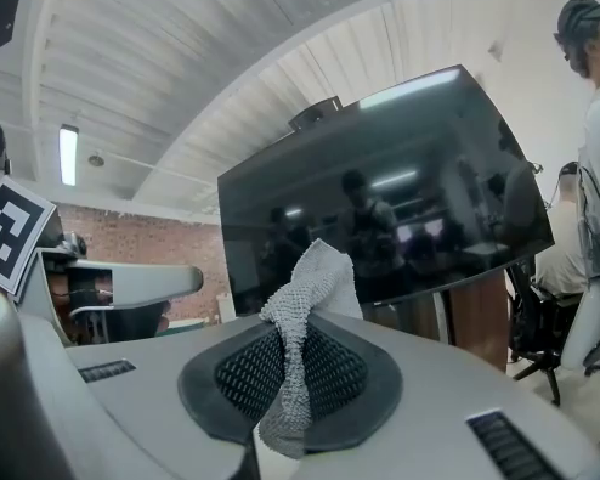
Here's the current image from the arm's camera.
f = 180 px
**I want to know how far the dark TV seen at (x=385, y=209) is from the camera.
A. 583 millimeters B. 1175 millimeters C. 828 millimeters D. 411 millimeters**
A

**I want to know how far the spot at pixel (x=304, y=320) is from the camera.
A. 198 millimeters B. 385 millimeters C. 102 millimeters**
C

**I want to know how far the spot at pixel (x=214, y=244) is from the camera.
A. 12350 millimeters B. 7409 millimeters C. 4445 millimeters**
C

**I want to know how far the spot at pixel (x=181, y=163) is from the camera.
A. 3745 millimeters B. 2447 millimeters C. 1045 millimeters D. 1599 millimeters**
B

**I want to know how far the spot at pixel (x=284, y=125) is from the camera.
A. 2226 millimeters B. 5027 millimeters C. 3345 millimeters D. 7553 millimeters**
A

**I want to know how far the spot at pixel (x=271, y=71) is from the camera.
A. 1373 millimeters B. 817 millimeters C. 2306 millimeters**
A

